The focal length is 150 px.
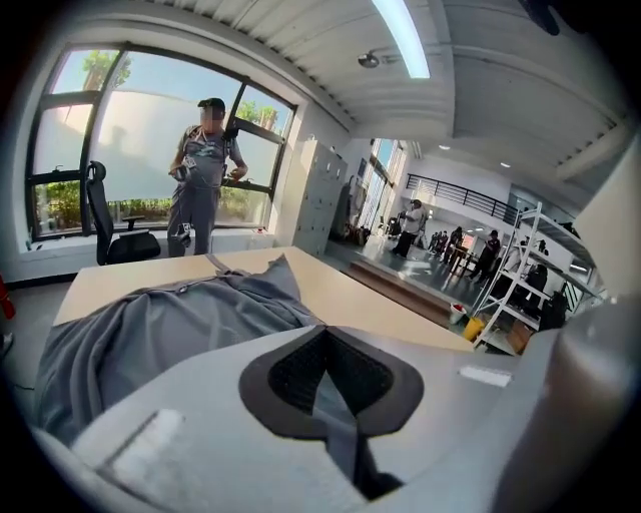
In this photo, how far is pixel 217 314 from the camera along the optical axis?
10.81 inches

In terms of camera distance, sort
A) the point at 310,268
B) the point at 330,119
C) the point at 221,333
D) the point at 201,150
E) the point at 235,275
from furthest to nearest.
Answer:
1. the point at 330,119
2. the point at 201,150
3. the point at 310,268
4. the point at 235,275
5. the point at 221,333

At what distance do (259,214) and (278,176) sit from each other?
702 millimetres

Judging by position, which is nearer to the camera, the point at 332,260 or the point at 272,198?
the point at 272,198

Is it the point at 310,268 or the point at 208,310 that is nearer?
the point at 208,310

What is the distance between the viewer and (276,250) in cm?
77.4

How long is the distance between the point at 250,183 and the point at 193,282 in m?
2.11

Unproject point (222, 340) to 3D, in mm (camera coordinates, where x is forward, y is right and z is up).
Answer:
(225, -183, -160)

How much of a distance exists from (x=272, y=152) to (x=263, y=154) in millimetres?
163

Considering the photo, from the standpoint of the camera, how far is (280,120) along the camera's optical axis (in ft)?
6.14

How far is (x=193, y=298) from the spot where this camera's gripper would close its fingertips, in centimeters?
40.1

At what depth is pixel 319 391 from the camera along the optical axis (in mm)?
200

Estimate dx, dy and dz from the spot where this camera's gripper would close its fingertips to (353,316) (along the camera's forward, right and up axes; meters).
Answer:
(0.334, 0.086, -0.143)

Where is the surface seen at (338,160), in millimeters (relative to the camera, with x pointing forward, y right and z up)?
(2146, 238, 1442)

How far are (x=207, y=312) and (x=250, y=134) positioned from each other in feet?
7.79

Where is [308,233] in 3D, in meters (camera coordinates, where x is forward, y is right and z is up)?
(2.310, -0.213, 0.294)

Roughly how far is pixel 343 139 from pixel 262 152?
64.38 inches

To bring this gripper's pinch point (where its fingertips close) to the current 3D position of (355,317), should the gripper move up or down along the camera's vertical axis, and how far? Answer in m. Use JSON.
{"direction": "down", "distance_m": 0.146}

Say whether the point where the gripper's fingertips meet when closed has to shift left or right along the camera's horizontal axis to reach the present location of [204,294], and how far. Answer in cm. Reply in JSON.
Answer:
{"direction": "left", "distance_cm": 32.3}

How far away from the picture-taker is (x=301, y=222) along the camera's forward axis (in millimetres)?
2098

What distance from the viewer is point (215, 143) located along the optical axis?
35.72 inches

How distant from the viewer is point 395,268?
2.69 metres

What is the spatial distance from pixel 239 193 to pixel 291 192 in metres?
0.78

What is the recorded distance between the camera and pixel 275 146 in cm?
202.8

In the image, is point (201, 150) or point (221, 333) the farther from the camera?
point (201, 150)

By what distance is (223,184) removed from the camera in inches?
67.91

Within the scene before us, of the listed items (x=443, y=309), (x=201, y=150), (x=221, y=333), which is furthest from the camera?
(x=443, y=309)
